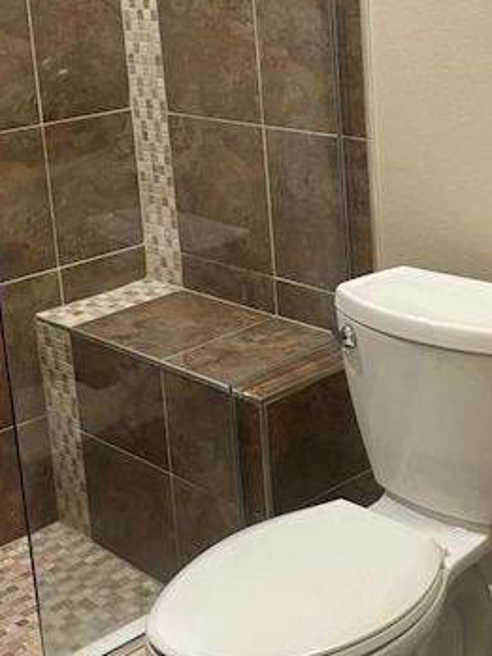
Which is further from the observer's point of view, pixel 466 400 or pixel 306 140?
pixel 306 140

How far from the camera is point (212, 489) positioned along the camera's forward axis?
2.25 meters

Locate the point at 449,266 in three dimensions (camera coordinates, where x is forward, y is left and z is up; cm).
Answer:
(216, -37, 11)

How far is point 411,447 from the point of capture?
1925 millimetres

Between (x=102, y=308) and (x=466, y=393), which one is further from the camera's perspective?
(x=102, y=308)

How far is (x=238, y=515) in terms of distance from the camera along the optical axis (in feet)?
7.31

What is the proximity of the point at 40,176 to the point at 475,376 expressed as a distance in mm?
811

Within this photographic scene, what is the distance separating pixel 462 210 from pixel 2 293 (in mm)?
802

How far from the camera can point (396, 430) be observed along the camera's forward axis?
6.35 feet

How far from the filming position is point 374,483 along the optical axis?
2.40m

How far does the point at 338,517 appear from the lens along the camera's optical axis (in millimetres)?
1896

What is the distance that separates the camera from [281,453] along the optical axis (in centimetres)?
219

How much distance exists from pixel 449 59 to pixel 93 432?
0.92m

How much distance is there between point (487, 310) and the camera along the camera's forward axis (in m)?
1.85

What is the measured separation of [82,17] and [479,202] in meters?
0.77

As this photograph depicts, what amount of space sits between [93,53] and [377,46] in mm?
514

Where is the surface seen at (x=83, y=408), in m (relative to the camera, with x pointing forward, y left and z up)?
(2.19, 0.29, -0.14)

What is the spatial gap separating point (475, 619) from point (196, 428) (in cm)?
59

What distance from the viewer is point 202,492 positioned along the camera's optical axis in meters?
2.26

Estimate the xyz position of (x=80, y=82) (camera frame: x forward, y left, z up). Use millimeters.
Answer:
(2099, 292, 433)

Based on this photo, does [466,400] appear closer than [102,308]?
Yes
